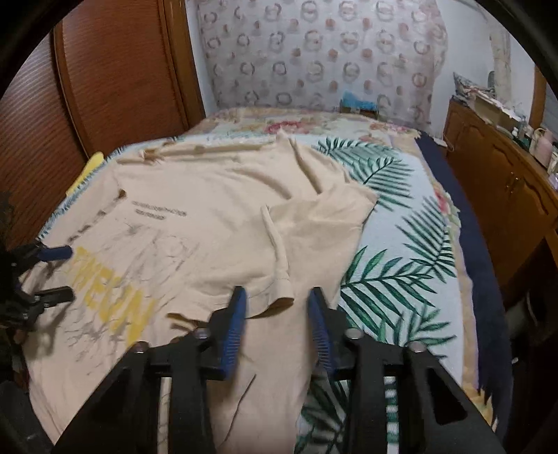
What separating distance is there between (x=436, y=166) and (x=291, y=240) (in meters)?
0.957

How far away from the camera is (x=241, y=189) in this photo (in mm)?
204

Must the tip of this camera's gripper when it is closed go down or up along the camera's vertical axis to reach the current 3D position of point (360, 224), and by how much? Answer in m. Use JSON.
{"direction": "up", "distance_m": 0.047}

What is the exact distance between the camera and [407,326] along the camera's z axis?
0.350ft

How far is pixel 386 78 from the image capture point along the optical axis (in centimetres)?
126.0

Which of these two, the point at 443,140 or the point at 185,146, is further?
the point at 443,140

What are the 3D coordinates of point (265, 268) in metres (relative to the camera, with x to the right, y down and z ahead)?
(-0.009, 0.020, 0.140)

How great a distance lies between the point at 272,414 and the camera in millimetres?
82

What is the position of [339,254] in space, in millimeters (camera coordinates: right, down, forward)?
(41, 11, 141)

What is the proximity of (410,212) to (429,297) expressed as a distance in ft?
0.278

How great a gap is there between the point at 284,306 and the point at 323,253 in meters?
0.046

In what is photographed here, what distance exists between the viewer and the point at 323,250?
0.145 m

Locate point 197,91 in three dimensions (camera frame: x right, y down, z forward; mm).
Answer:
(-816, -1478, 1701)

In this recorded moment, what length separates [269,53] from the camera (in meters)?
1.392

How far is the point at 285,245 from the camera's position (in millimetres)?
152

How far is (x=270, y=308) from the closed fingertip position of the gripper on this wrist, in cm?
1.0

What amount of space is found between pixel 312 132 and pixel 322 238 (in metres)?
0.962

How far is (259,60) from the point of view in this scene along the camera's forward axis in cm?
146.2

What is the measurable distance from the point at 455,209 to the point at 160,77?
60.55 inches

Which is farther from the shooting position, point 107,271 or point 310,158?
point 310,158

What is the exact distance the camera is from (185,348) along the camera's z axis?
0.066m

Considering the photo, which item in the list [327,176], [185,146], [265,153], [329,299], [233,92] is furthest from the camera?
[233,92]

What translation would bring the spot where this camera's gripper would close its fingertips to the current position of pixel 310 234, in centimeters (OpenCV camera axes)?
(2.2, -3.9, 2.6)

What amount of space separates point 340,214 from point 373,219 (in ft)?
0.096

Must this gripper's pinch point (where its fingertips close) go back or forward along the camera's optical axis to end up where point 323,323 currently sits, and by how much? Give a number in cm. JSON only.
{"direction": "back", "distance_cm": 4.2}

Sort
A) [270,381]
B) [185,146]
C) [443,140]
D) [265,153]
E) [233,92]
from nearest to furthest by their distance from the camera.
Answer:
1. [270,381]
2. [265,153]
3. [185,146]
4. [443,140]
5. [233,92]

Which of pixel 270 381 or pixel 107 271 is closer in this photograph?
pixel 270 381
